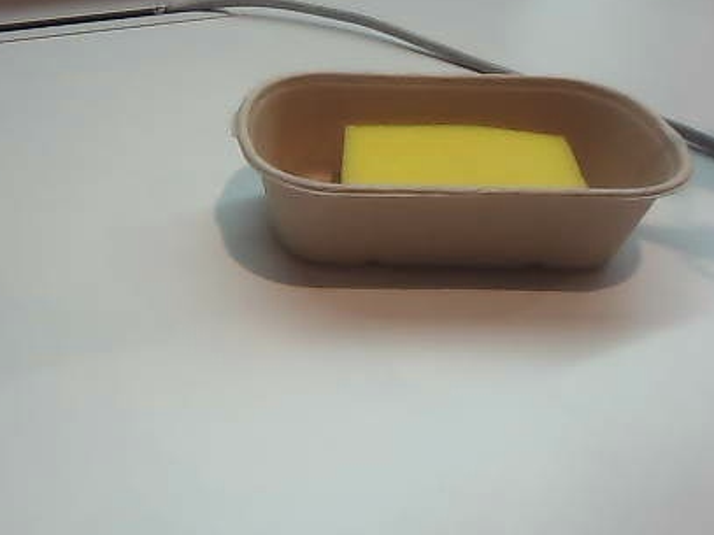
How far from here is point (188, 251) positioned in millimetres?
341

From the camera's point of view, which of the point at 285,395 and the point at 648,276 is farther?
the point at 648,276

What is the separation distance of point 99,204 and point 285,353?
0.132 meters

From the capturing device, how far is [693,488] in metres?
0.261

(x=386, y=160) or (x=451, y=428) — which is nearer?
(x=451, y=428)

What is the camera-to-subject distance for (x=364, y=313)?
31.8 cm

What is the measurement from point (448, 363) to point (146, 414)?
0.112 meters

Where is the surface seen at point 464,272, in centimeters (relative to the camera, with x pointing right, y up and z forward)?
(4.6, -0.2, 34.6)

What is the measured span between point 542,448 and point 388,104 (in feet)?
0.612

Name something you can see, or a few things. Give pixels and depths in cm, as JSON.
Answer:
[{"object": "box", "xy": [456, 225], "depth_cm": 31.6}]

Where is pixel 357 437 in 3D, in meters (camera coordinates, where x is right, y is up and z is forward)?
(0.000, -0.057, 0.265)

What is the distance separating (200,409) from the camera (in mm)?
268

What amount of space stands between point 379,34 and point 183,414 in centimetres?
37.2

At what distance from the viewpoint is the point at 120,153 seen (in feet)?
1.326

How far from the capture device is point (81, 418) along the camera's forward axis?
0.260 meters

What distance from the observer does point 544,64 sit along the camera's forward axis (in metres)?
0.540

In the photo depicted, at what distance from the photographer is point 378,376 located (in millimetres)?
289
